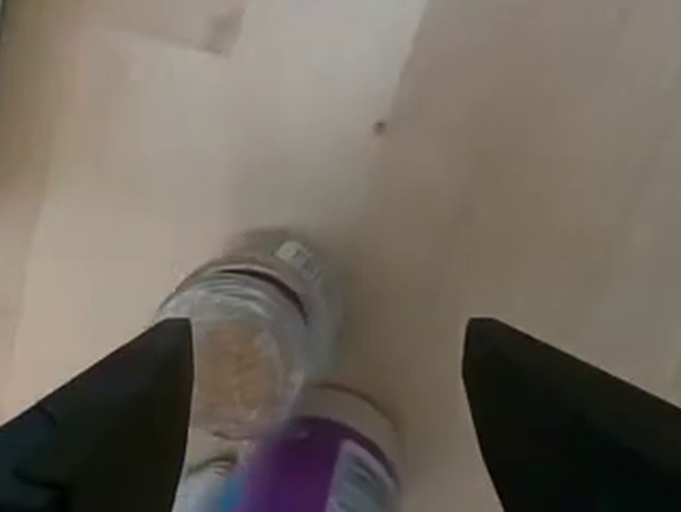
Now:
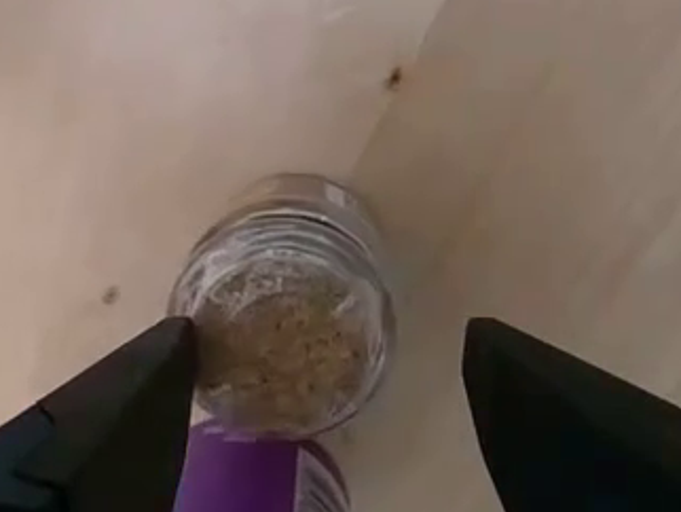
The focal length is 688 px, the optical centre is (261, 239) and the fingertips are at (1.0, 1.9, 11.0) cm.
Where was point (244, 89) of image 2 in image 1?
[258, 159]
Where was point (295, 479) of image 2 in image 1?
[336, 461]
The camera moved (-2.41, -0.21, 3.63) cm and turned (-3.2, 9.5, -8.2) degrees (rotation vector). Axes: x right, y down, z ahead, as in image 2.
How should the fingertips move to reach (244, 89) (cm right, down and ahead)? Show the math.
In image 1: (258, 159)
Lens distortion: small
Without the rotation = (258, 159) rotated by (3.2, -9.5, 8.2) degrees = (157, 111)
Shift in x = 157 - 244 = -87 px
Pixels from centre = 157 - 261 = -104 px
Depth = (focal length * move right - pixels from centre * move ahead) / shift = (688 * (-2.41) - (-104) * 3.63) / (-87) = (-1658.08 - (-377.52)) / (-87) = -1280.56 / (-87) = 14.7 cm
Right of the camera = (x - centre x) * depth / focal length = (244 - 261) * 14.7 / 688 = -0.4 cm
Down from the camera = (y - centre y) * depth / focal length = (89 - 239) * 14.7 / 688 = -3.2 cm
From the fingertips = (right, down, depth) - fingertips = (-0.4, -3.2, 14.7) - (1.0, 1.9, 11.0) = (-1.4, -5.1, 3.7) cm
Between the fingers? no
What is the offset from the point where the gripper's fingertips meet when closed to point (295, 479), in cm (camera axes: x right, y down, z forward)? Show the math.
In image 1: (336, 461)
Lens distortion: small
Without the rotation = (336, 461) rotated by (3.2, -9.5, 8.2) degrees = (192, 419)
Shift in x = 192 - 295 = -103 px
Pixels from centre = 192 - 261 = -69 px
Depth = (focal length * move right - pixels from centre * move ahead) / shift = (688 * (-2.41) - (-69) * 3.63) / (-103) = (-1658.08 - (-250.47)) / (-103) = -1407.61 / (-103) = 13.7 cm
Right of the camera = (x - centre x) * depth / focal length = (295 - 261) * 13.7 / 688 = 0.7 cm
Down from the camera = (y - centre y) * depth / focal length = (479 - 239) * 13.7 / 688 = 4.8 cm
From the fingertips = (right, down, depth) - fingertips = (0.7, 4.8, 13.7) - (1.0, 1.9, 11.0) = (-0.3, 2.9, 2.7) cm
Between the fingers? no
